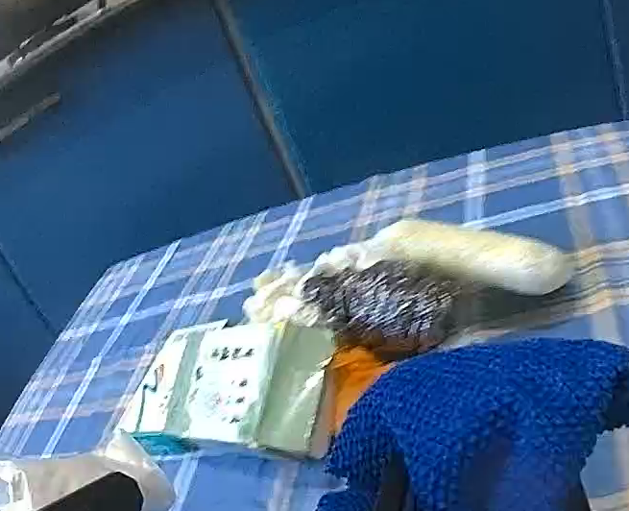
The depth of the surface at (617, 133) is 39.8 cm.
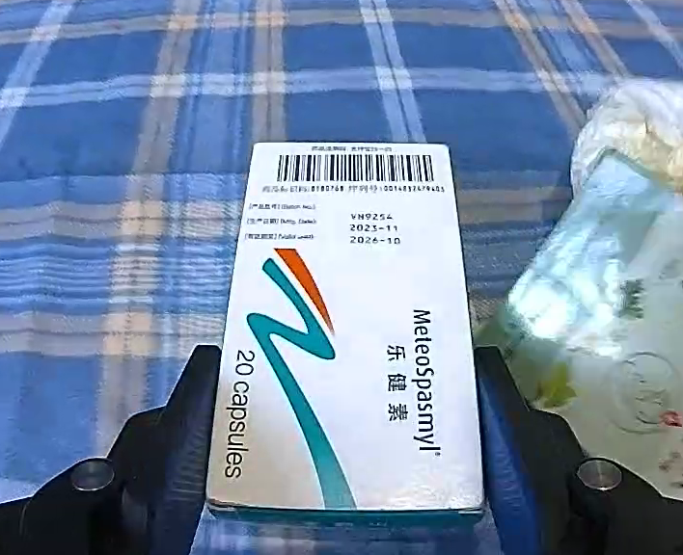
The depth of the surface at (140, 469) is 8.3 cm.
